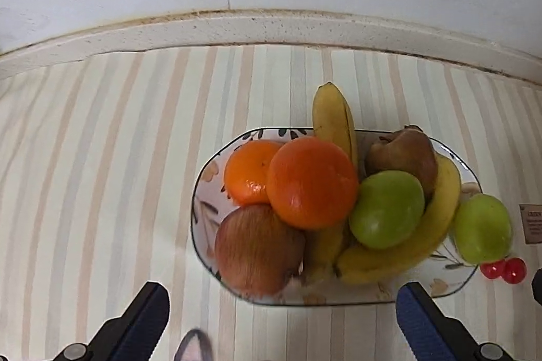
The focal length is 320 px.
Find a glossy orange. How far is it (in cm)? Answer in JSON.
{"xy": [311, 179], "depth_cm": 19.9}
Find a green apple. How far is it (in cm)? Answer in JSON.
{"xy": [387, 212], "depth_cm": 21.3}
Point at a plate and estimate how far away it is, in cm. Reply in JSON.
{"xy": [442, 274], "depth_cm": 26.3}
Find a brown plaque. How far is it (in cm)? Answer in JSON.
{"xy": [540, 224], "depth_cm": 29.7}
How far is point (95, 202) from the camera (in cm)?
29.2
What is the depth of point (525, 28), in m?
0.300
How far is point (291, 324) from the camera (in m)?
0.260
